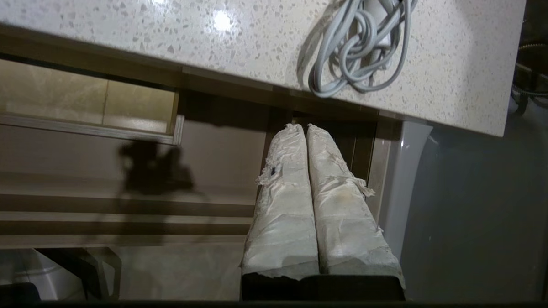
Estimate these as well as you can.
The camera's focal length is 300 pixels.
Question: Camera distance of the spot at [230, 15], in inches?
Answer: 9.5 inches.

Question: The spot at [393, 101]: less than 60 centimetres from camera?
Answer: Yes.

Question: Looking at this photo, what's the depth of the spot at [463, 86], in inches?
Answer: 13.8 inches.

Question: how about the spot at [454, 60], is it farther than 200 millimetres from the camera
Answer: Yes.

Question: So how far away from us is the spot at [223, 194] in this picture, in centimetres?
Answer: 80.6 centimetres.

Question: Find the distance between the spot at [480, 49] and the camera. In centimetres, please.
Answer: 35.6 centimetres.

